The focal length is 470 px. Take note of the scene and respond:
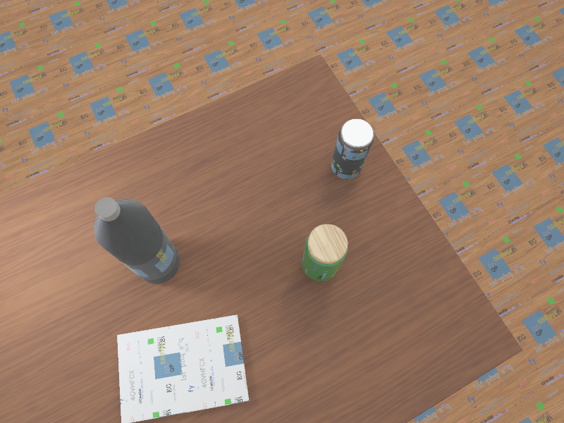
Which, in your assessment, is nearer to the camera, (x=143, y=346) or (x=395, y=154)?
(x=143, y=346)

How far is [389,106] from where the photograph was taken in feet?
6.774

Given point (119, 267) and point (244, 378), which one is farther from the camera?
point (119, 267)

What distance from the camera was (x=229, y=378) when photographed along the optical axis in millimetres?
852

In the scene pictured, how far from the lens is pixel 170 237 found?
0.952m

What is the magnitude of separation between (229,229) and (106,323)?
296 mm

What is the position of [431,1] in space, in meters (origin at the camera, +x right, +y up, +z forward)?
(0.727, 1.026, 2.275)

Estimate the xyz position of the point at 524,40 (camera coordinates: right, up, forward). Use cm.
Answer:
(114.6, 80.7, 220.1)

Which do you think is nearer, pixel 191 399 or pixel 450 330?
pixel 191 399

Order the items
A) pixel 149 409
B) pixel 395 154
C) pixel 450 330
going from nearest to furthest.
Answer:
pixel 149 409 < pixel 450 330 < pixel 395 154

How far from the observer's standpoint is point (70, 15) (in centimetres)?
220.9

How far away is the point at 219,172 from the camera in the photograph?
1004 millimetres

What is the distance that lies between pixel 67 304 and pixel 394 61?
1.783 metres

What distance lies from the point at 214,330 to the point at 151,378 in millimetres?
139

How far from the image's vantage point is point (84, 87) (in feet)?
6.800

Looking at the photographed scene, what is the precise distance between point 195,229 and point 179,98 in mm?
1257

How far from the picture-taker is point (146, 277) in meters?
0.861

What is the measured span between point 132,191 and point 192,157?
145 mm

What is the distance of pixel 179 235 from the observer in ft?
3.127

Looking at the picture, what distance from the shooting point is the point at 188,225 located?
3.152ft

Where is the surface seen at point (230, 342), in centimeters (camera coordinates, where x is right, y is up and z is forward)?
(-9.7, -24.6, 87.3)

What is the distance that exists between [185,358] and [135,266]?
8.27 inches

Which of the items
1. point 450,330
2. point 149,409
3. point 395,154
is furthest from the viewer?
point 395,154
